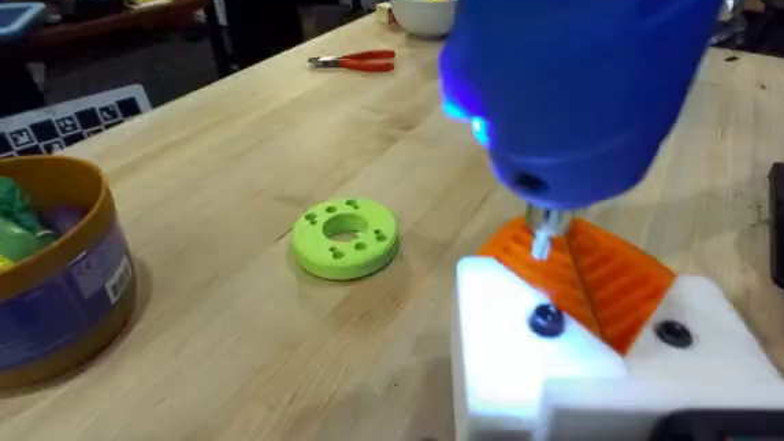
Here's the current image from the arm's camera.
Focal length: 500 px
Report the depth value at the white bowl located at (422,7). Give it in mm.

812 mm

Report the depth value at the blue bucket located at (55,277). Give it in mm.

288 mm

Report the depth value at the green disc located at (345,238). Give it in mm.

434 mm

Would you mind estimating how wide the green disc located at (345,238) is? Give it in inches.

3.5 in

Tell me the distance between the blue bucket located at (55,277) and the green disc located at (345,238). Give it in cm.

20.4 cm

